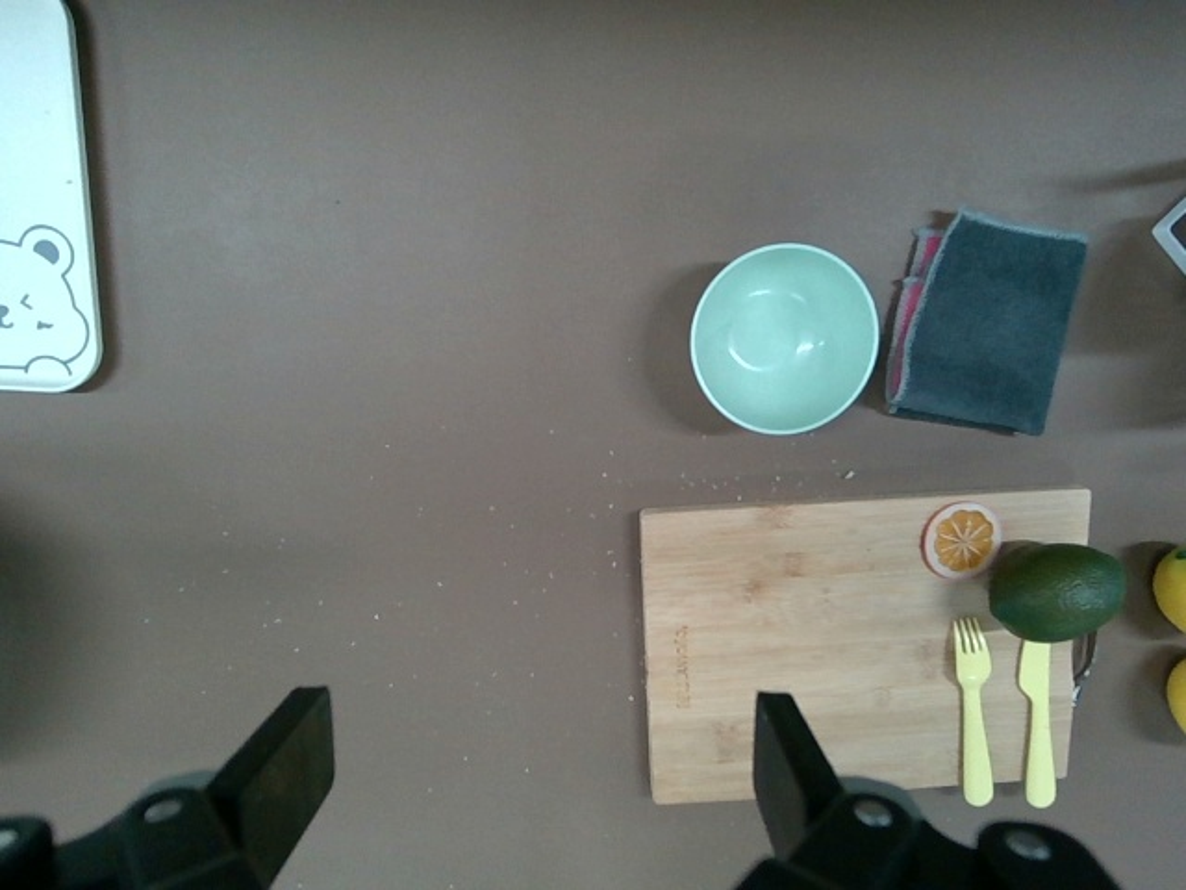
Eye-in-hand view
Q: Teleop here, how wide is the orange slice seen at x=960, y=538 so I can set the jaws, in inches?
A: Something like 2.3 in.
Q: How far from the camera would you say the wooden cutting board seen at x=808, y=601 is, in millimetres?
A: Roughly 526 mm.
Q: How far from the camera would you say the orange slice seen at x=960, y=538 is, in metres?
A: Around 0.516 m.
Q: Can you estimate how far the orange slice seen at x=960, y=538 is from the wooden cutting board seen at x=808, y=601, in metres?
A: That's roughly 0.118 m.
